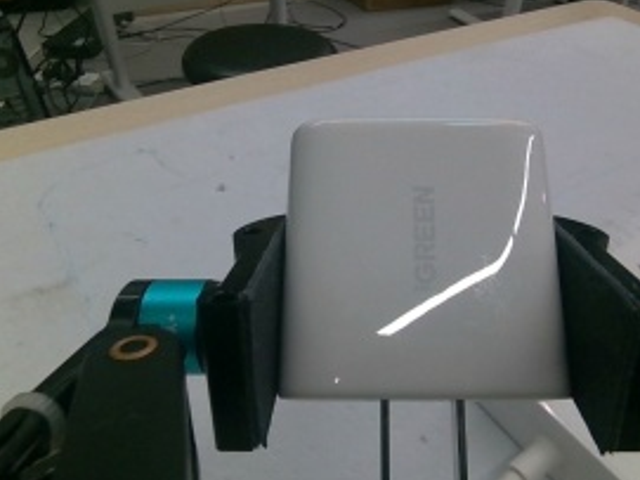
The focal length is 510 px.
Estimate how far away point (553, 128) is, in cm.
38.4
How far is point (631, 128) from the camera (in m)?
0.394
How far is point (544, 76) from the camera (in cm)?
45.4
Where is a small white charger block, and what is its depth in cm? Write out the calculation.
Pixel: (426, 315)
Opposite edges: (286, 260), (556, 260)
Size in pixels = 556 - 286 = 270 px
Physical size: about 4.8 cm
Depth = focal length * physical size / size in pixels = 510 * 4.8 / 270 = 9.1 cm
